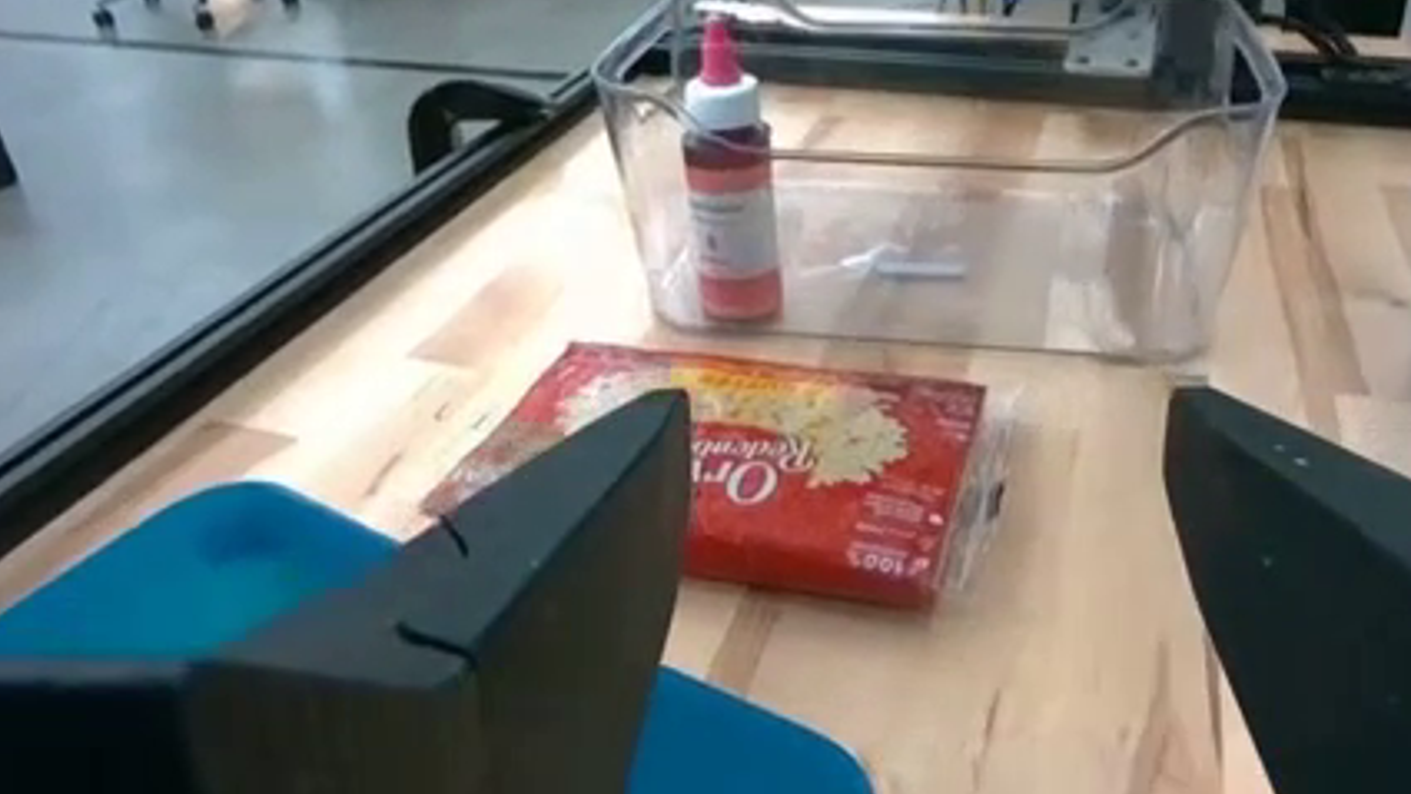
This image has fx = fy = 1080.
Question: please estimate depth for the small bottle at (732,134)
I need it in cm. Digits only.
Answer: 39.3

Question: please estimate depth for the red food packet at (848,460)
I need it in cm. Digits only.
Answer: 33.0

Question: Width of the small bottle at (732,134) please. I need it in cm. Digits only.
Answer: 3.1

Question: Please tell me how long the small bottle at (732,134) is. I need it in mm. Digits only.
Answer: 115

